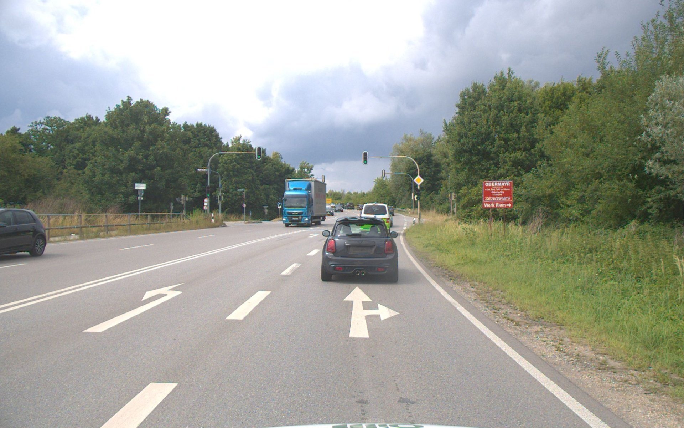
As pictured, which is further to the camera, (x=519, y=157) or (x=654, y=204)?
(x=519, y=157)

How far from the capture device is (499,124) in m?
40.2

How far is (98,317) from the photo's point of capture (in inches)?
326

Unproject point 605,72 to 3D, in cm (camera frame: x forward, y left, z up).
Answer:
(1974, -885, 451)

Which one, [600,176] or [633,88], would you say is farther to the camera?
[600,176]

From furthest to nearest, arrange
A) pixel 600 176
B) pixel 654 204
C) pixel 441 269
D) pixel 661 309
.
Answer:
pixel 600 176
pixel 654 204
pixel 441 269
pixel 661 309

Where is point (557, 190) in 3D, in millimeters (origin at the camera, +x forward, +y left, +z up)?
(28189, -10292, 911)

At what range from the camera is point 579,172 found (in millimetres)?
19965

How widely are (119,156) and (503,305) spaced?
4407cm

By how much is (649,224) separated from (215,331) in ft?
48.5

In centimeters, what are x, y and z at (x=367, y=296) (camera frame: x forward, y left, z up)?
(1068, -38, -152)

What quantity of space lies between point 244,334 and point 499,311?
14.1ft

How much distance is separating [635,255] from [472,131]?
99.9ft

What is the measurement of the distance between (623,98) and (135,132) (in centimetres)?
3808

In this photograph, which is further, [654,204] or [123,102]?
[123,102]

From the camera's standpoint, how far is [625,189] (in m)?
18.2

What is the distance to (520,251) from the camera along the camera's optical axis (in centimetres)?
1664

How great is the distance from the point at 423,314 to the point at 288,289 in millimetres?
3359

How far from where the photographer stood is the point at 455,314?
8864 millimetres

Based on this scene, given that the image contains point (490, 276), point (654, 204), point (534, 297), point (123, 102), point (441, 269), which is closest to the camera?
point (534, 297)

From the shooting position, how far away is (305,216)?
162 feet

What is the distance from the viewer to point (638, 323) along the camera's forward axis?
7.40 m

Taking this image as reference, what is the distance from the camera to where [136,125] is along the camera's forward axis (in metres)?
49.6
